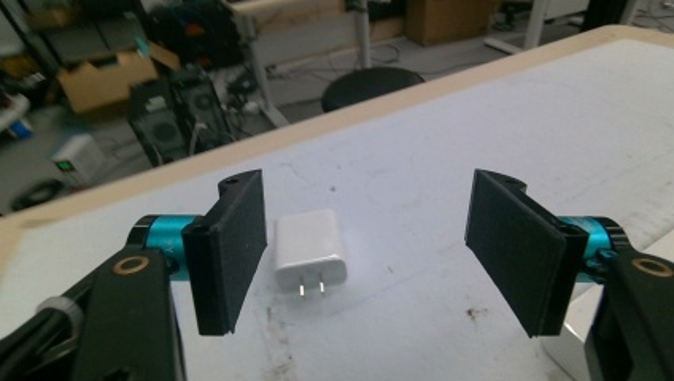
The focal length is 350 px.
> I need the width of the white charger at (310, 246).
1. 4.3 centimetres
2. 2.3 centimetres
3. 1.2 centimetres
1.
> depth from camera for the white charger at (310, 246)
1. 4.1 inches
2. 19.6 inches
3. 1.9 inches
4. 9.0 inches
4.
